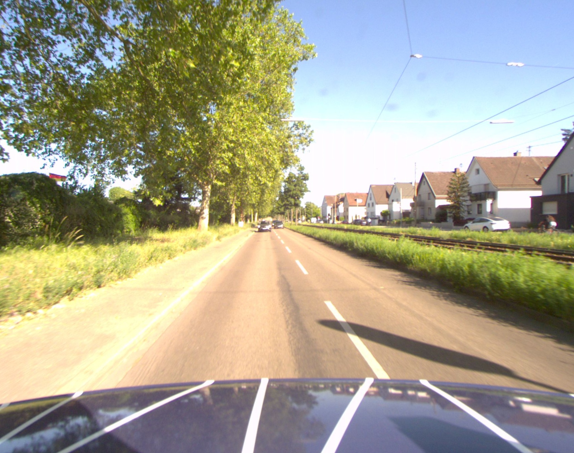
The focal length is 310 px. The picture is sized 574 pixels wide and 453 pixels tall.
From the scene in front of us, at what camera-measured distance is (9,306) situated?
13.5 ft

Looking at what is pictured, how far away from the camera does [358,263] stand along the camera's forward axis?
1161cm

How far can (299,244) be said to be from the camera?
20.0 m

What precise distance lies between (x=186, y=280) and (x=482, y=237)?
1902 centimetres

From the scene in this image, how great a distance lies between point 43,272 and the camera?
5773 mm

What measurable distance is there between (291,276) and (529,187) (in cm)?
4609

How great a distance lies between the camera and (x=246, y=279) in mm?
8726

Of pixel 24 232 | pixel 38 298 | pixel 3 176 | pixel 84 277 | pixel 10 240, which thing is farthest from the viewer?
pixel 3 176

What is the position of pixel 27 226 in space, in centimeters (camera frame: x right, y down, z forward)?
(-1101, 1, 1227)

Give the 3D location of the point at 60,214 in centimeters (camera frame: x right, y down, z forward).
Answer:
(-1113, -59, 1434)

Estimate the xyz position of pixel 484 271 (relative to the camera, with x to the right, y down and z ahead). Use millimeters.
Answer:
(3856, 893, 6416)

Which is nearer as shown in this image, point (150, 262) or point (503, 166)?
point (150, 262)

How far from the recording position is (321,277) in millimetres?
8911

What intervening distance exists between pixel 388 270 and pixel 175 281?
20.8ft

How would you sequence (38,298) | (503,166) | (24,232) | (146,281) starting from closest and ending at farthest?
1. (38,298)
2. (146,281)
3. (24,232)
4. (503,166)

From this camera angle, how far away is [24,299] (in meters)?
4.17

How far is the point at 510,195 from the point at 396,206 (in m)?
29.6

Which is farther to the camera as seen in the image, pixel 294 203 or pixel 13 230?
pixel 294 203

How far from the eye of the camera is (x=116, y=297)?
6.14 meters

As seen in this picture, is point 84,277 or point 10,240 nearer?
point 84,277

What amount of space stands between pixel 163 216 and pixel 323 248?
19.0m

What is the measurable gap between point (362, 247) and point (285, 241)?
10.5m

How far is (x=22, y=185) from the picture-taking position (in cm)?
1235
